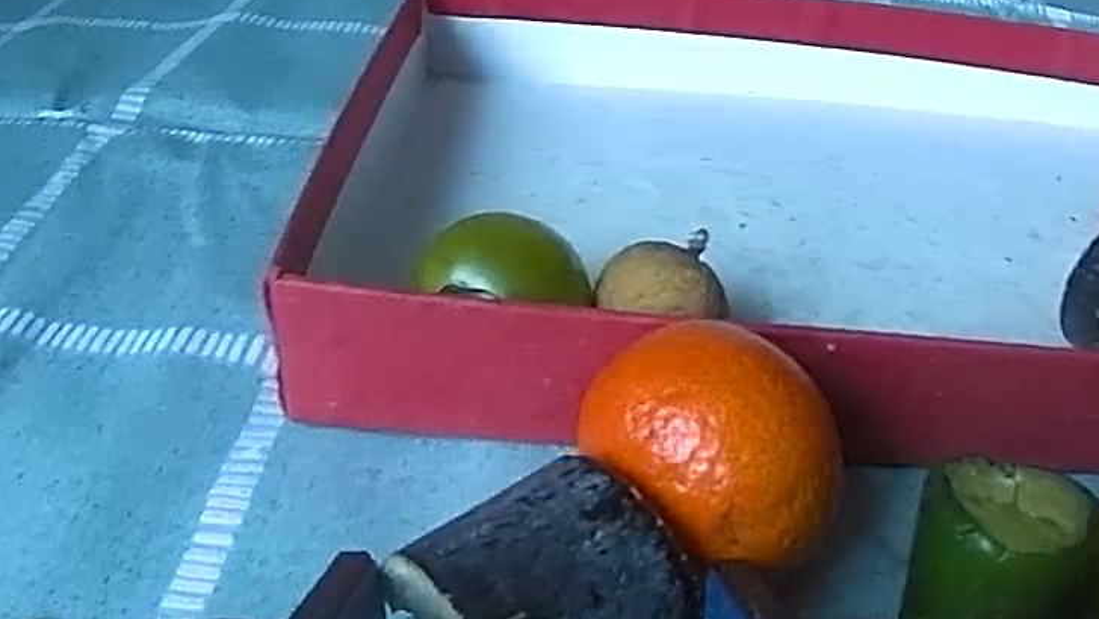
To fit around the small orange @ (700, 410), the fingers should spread 4.2 centimetres.
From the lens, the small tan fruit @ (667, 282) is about 21.4 centimetres away.
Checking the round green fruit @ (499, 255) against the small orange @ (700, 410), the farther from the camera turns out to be the round green fruit.
